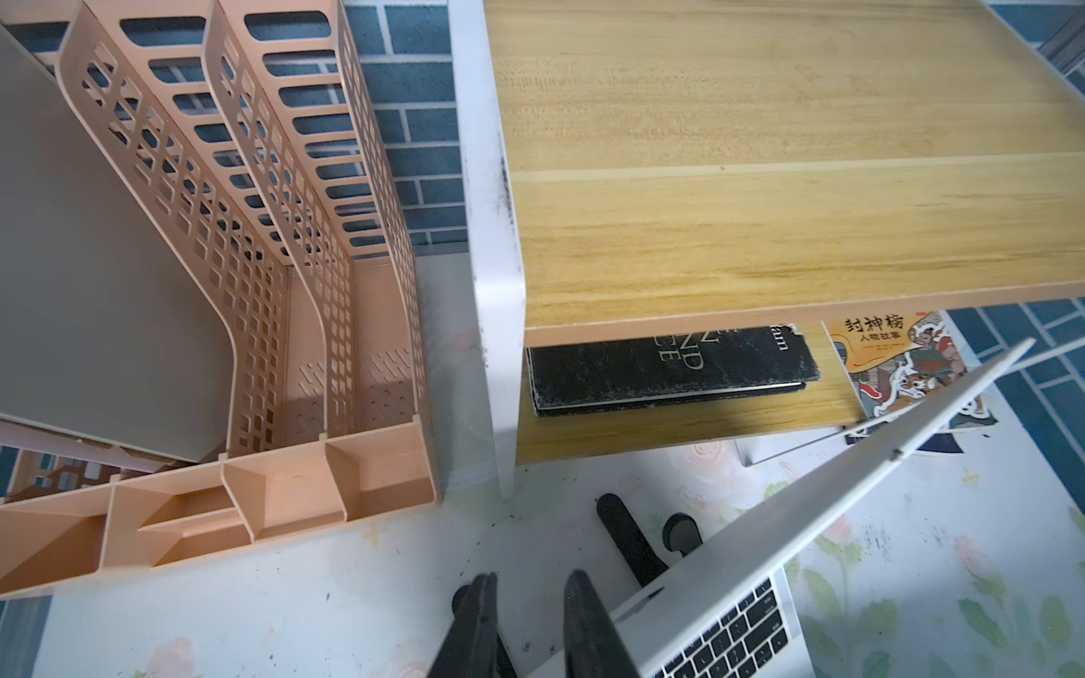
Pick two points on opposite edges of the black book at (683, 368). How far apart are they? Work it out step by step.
True size ≈ 22.0 cm
Opposite edges: (531, 383), (811, 356)
Size in pixels = √((811 - 531)² + (383 - 356)²) = 281 px
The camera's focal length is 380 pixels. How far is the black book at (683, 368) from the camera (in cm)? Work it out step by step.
Distance from the camera = focal length × true size / size in pixels = 380 × 22.0 / 281 = 29.8 cm
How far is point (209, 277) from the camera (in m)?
0.346
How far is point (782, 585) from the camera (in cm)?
33.0
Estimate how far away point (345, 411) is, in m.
0.392
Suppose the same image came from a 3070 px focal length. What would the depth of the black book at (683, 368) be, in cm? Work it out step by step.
Distance from the camera = focal length × true size / size in pixels = 3070 × 22.0 / 281 = 240.4 cm
